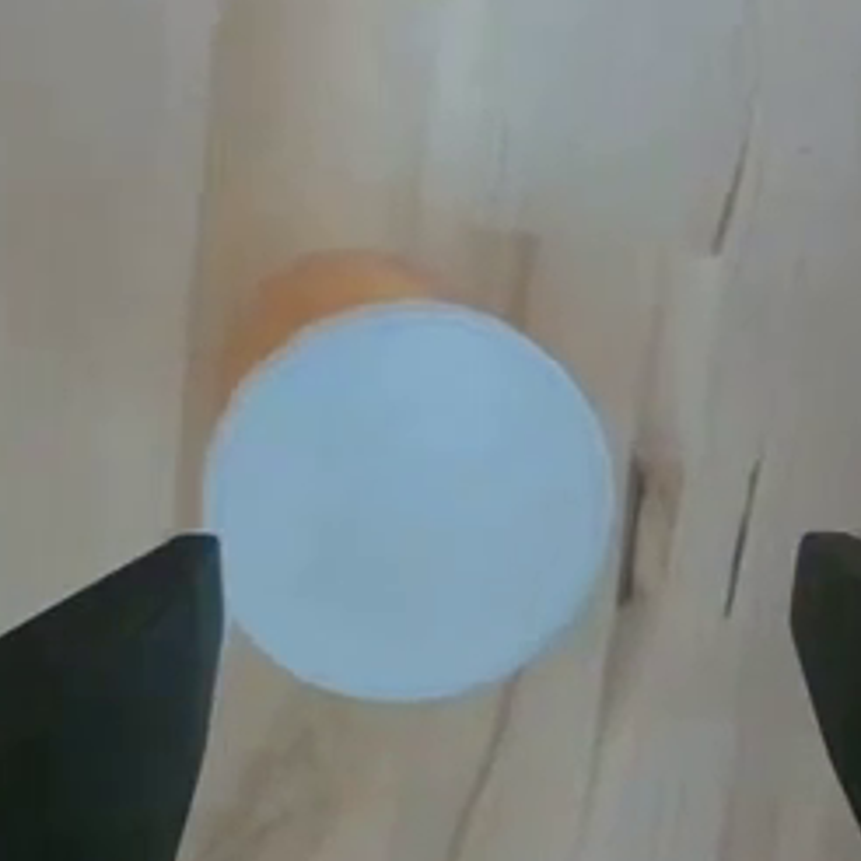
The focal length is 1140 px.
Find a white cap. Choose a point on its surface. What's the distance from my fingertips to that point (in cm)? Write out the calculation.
Where the fingertips would meet: at (511, 574), depth ~ 10.9 cm
White cap: at (411, 495), depth ~ 12.1 cm
Forward = object depth - fingertip depth = 12.1 - 10.9 = 1.2 cm
Right of the fingertips ~ -0.9 cm
Down from the fingertips ~ -0.6 cm
Distance = sqrt(forward**2 + right**2 + down**2) = sqrt(1.2**2 + (-0.9)**2 + (-0.6)**2) = 1.6 cm
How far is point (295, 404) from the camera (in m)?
0.12
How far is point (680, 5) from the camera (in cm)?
17.9
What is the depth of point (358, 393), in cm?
11.8
